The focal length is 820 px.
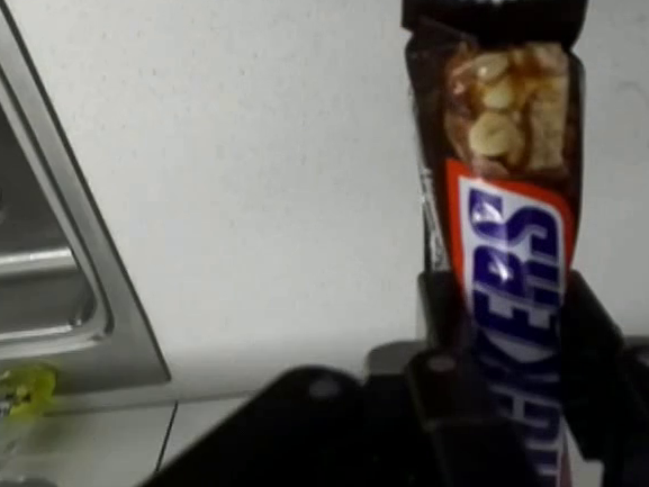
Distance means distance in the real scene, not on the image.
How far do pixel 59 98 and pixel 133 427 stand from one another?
416 millimetres

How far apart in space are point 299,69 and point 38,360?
0.494 metres

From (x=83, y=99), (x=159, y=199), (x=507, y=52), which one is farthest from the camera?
(x=159, y=199)

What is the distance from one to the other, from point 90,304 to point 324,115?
395 millimetres

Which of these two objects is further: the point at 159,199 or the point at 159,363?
the point at 159,363

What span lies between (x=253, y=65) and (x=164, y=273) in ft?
0.888

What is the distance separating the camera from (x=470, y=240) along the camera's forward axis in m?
0.148

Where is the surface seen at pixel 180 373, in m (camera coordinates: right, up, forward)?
(-0.171, -0.155, 0.983)

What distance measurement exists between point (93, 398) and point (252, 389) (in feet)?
0.647

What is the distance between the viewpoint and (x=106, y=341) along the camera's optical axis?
95.6 centimetres

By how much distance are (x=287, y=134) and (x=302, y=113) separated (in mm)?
27

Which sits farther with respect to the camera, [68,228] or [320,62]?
[68,228]

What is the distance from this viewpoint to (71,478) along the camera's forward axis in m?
0.943

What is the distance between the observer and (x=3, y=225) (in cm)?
103.8

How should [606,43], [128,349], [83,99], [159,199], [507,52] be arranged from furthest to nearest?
[128,349] → [159,199] → [83,99] → [606,43] → [507,52]

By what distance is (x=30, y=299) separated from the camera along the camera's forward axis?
101.5cm

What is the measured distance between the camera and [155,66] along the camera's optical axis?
0.747m

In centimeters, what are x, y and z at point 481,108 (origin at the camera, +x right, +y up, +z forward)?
(2.7, 2.3, 14.1)

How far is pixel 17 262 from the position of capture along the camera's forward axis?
1043mm

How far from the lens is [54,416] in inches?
40.33

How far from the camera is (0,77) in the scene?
76.5 centimetres

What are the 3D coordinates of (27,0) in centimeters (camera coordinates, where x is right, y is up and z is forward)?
(-25.6, 21.0, 71.7)

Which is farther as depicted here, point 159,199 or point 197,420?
point 197,420
